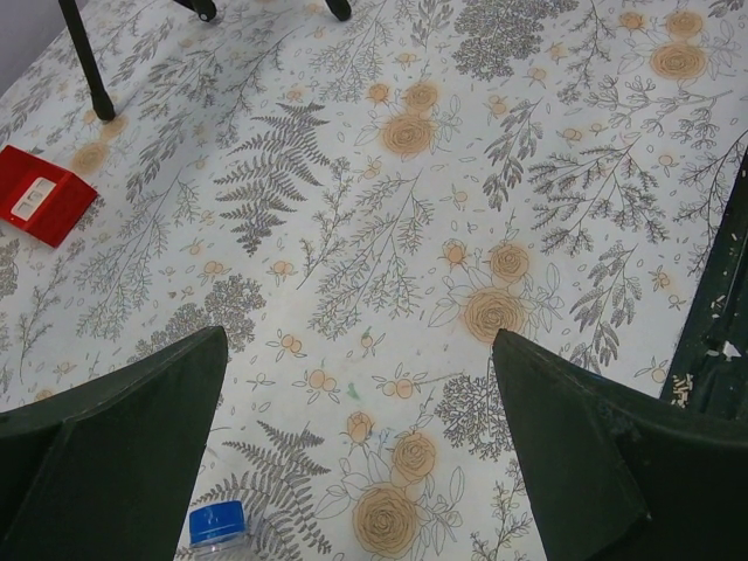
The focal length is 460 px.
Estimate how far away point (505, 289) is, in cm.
31.5
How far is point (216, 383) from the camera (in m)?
0.141
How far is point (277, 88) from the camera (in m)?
0.433
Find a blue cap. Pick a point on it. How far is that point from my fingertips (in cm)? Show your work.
Where the fingertips would meet: pixel (360, 340), depth: about 14.9 cm
Blue cap: pixel (222, 519), depth: about 25.3 cm
Forward = object depth - fingertip depth = 25.3 - 14.9 = 10.4 cm
Right of the fingertips: about -7.8 cm
Down from the fingertips: about 11.3 cm
Straight-line distance = sqrt(forward^2 + right^2 + down^2) = sqrt(10.4^2 + (-7.8)^2 + 11.3^2) = 17.2 cm
